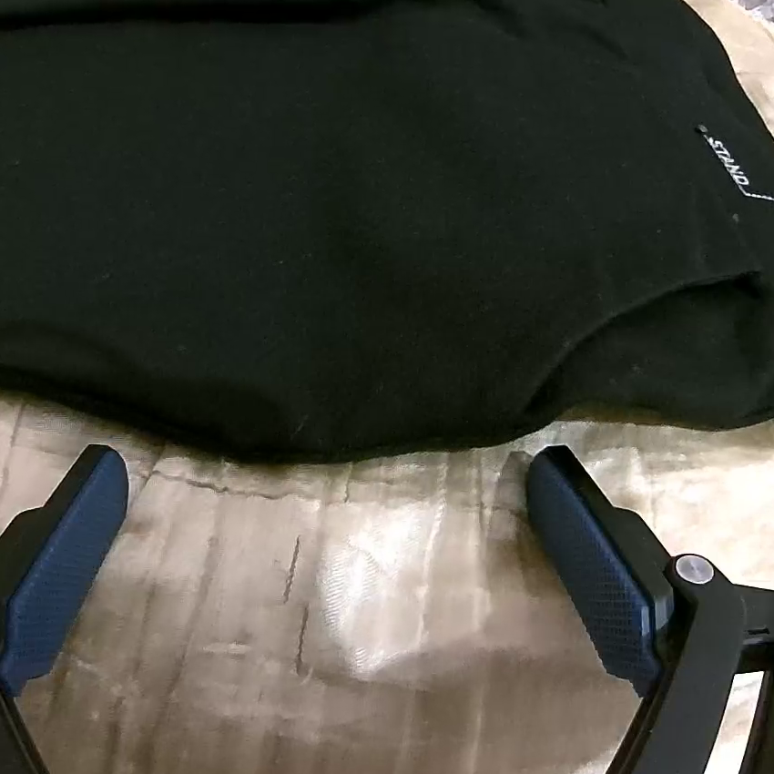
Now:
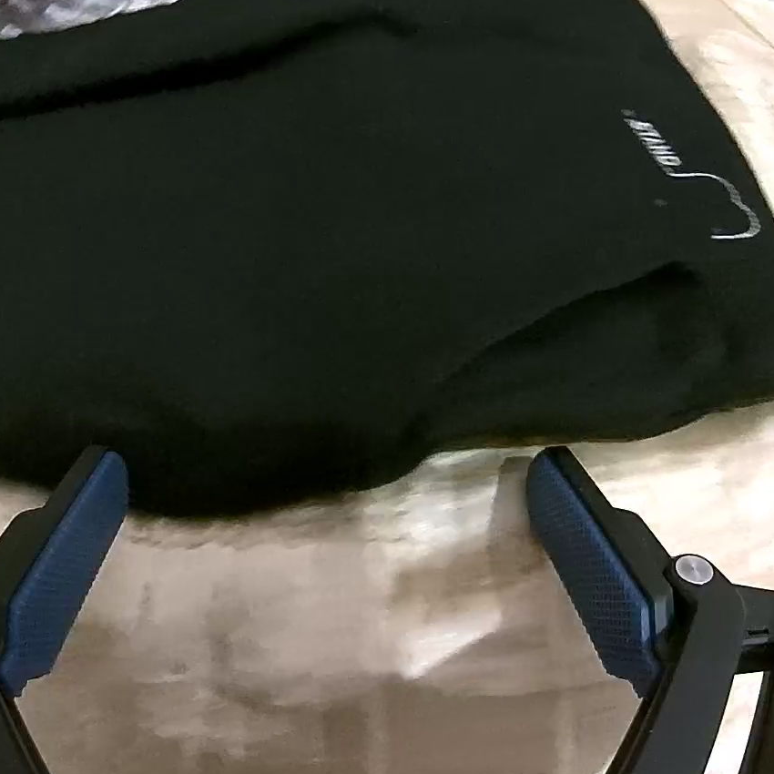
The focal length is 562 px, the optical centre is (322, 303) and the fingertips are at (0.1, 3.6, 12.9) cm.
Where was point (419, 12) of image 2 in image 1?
out of view
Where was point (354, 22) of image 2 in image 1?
out of view
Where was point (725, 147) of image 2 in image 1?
out of view
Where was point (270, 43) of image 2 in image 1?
out of view
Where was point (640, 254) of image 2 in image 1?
[722, 260]
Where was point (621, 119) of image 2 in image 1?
[698, 134]
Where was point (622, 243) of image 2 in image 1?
[705, 248]
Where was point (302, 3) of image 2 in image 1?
out of view
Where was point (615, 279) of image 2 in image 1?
[701, 280]
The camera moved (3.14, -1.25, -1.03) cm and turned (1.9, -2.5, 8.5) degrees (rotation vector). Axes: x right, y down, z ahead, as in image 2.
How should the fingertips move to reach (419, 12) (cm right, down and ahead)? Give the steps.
Match in image 1: out of view, so can't triangulate
Depth ≈ 23.0 cm
Right of the camera ≈ 4.4 cm
Down from the camera ≈ -13.4 cm
From the fingertips = (right, down, depth) - fingertips = (4.4, -13.4, 23.0) - (0.1, 3.6, 12.9) = (4.3, -17.0, 10.1) cm
Between the fingers? no
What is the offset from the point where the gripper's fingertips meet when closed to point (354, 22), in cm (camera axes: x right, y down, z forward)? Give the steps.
Match in image 1: out of view, so can't triangulate
Depth ≈ 22.9 cm
Right of the camera ≈ 1.4 cm
Down from the camera ≈ -12.6 cm
From the fingertips = (right, down, depth) - fingertips = (1.4, -12.6, 22.9) - (0.1, 3.6, 12.9) = (1.3, -16.2, 10.0) cm
Between the fingers? no
